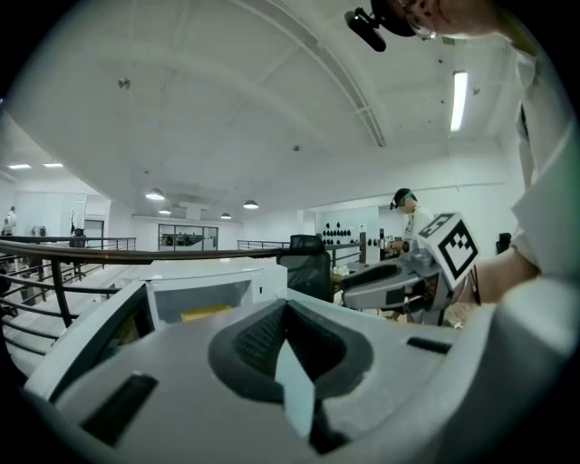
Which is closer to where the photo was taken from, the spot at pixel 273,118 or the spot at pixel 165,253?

the spot at pixel 165,253

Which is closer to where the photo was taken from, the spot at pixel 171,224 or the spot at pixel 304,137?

the spot at pixel 304,137

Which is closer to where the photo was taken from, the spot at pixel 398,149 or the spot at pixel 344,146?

the spot at pixel 398,149

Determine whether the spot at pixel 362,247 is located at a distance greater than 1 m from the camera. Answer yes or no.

yes

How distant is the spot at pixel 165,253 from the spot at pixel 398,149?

4.36 m

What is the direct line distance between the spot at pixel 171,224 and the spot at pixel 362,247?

7.41 m

